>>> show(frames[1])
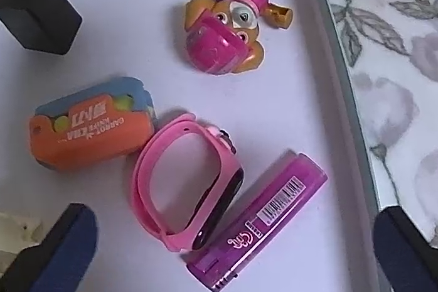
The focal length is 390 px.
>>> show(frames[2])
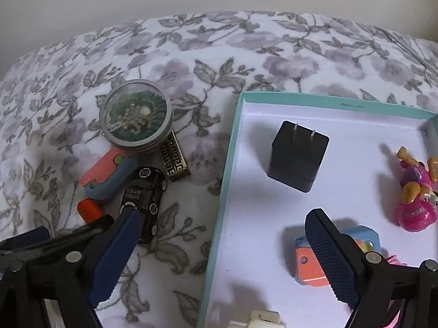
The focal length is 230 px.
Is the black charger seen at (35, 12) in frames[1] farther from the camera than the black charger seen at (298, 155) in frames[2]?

Yes

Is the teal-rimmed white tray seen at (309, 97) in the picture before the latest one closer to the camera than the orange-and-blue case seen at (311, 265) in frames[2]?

No

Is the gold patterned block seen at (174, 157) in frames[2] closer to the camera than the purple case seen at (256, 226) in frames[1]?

No

